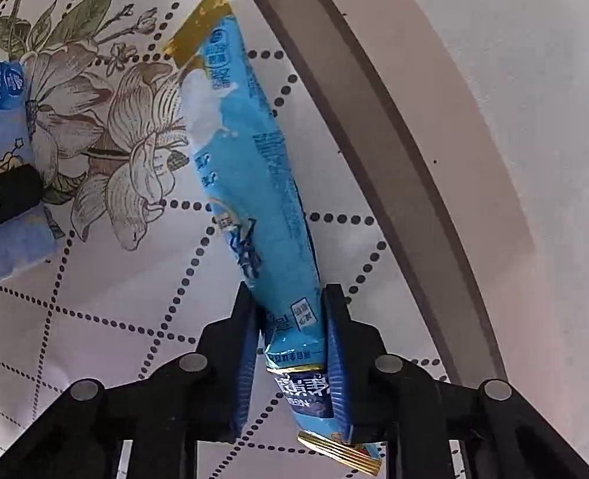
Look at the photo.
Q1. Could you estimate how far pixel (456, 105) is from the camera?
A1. around 4 inches

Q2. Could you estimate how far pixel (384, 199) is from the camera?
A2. around 5 inches

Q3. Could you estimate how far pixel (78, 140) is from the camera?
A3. around 5 inches

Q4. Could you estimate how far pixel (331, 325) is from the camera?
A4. around 4 inches

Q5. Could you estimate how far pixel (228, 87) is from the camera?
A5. around 4 inches

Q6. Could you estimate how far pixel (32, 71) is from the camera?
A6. around 5 inches

